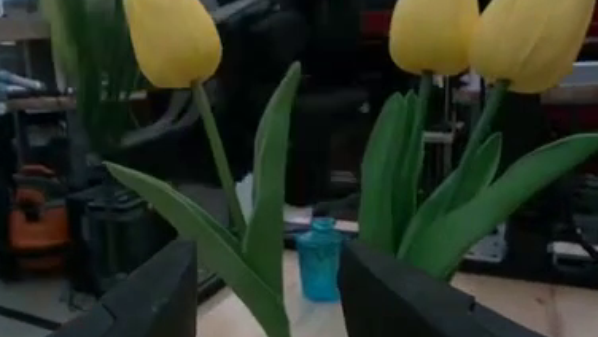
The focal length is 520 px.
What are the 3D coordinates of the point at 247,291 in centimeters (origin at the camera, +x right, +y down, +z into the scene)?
(-2.1, 4.9, 20.3)

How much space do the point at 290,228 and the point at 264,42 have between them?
22.55 inches

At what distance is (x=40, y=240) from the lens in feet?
8.801

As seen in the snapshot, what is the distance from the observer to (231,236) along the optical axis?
0.208m

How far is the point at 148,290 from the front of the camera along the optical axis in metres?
0.076

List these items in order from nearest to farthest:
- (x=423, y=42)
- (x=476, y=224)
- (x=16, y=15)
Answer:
(x=476, y=224)
(x=423, y=42)
(x=16, y=15)

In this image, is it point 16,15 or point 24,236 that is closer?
point 24,236

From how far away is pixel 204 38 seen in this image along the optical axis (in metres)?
0.203

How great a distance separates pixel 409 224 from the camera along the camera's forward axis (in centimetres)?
20.6

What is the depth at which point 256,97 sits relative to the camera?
0.326m

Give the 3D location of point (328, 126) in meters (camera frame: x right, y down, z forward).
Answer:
(0.015, -0.023, 0.286)

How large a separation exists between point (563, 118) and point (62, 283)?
2928mm

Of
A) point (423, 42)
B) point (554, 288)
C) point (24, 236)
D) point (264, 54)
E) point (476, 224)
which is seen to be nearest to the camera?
point (476, 224)

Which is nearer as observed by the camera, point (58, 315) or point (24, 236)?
point (58, 315)

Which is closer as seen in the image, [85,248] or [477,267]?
[477,267]

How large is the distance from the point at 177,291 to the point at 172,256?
1.5cm

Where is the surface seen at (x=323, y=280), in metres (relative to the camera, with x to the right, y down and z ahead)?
(0.029, 0.138, 0.644)

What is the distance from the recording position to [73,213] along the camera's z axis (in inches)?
101.37

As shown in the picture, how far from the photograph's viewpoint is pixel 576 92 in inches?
95.17

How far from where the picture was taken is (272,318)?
0.205 metres

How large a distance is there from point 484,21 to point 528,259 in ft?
1.993

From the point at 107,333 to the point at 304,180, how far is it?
0.721 ft

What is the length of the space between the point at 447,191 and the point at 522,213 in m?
0.576
